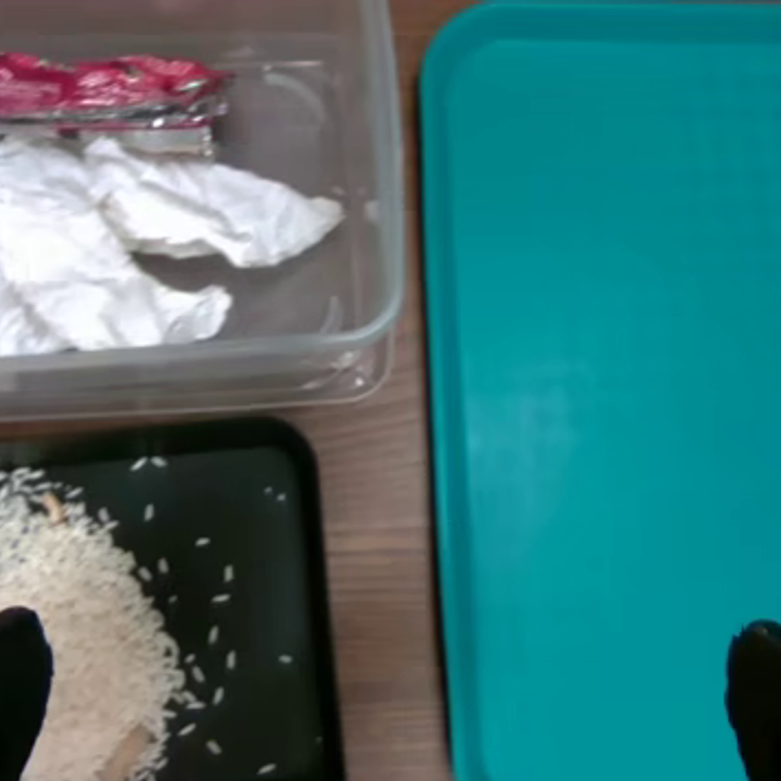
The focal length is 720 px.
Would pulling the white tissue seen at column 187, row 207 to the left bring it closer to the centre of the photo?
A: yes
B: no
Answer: B
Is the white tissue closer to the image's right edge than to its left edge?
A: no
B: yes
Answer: A
